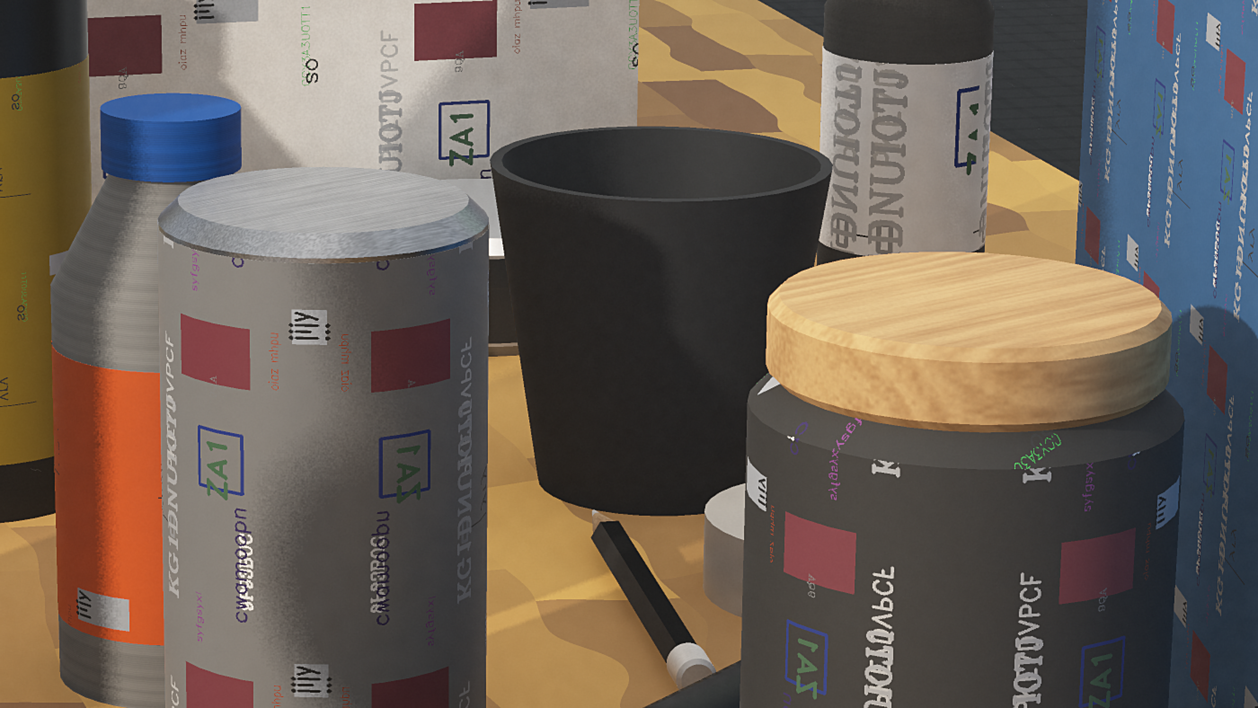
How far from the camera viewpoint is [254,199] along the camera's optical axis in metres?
0.773

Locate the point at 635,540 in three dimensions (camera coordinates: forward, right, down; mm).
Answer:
(957, 2, 46)

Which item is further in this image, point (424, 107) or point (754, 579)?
point (424, 107)

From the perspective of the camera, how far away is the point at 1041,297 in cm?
69.5

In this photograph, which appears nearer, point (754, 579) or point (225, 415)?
point (754, 579)

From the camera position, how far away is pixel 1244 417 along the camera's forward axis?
2.356ft

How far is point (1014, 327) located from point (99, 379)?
233 mm

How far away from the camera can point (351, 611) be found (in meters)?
0.763

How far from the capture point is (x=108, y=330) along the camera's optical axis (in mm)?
818

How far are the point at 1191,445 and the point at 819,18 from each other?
4670mm

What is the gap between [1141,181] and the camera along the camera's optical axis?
2.631ft

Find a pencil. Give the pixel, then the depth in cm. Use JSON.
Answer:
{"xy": [651, 603], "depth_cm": 88.6}

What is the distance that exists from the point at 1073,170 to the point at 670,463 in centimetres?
357.2

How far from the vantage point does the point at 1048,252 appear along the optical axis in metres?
1.250

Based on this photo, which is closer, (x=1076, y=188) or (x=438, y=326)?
(x=438, y=326)

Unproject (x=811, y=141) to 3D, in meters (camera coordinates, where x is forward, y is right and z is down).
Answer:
(1.406, 0.066, -0.077)

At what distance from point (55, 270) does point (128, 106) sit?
134 millimetres

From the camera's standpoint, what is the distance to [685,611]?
0.907 metres
